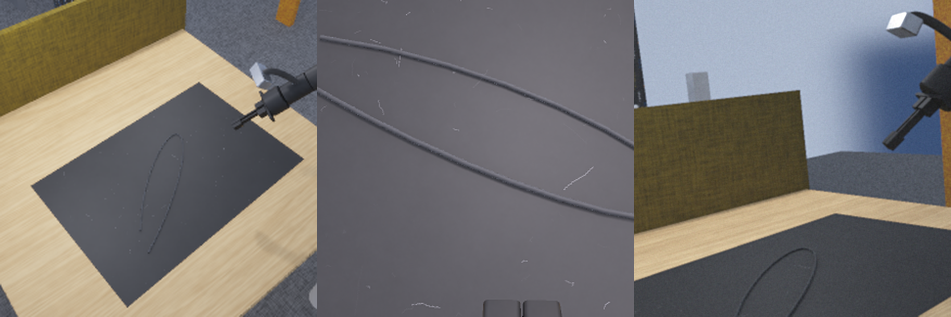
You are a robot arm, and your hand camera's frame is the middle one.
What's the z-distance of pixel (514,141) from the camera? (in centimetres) 37.5 cm
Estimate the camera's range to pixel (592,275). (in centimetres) 32.8 cm
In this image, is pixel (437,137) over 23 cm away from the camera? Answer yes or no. yes
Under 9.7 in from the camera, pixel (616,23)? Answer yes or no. no
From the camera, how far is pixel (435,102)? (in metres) 0.392 m
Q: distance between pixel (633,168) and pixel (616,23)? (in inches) 5.9 in
